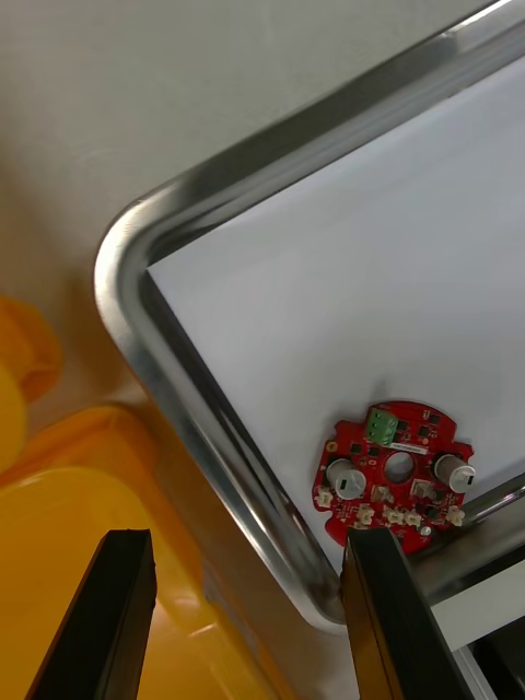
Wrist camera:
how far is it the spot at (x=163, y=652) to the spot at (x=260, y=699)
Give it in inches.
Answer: Approximately 3.8 inches.
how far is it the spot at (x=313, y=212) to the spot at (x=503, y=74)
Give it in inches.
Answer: Approximately 4.1 inches.
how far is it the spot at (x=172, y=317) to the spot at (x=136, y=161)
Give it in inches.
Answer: Approximately 2.7 inches.
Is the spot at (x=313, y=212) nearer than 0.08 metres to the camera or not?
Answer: No.
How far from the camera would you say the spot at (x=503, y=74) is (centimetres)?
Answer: Approximately 19.1 centimetres.
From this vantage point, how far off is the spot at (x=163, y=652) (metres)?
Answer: Approximately 0.259 metres.
